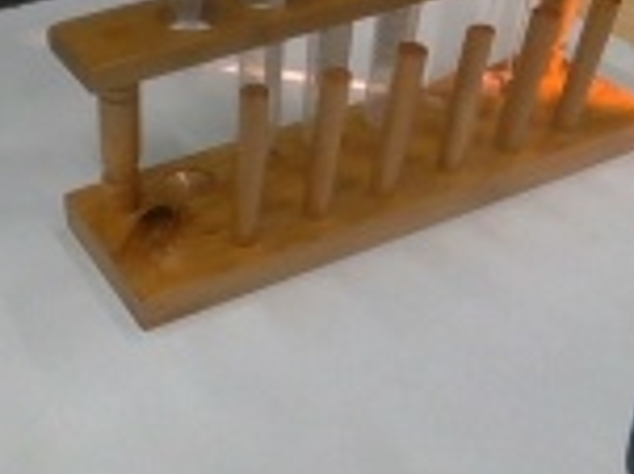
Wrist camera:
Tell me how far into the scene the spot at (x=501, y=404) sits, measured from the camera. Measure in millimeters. 295
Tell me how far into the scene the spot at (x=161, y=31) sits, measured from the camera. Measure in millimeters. 291
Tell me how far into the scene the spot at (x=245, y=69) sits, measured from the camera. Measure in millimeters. 330
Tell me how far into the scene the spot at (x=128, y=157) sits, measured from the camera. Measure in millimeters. 313
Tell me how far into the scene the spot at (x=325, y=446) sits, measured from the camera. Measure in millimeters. 274
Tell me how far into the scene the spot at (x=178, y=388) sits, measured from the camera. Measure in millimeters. 285
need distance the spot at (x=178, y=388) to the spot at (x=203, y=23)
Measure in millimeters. 118
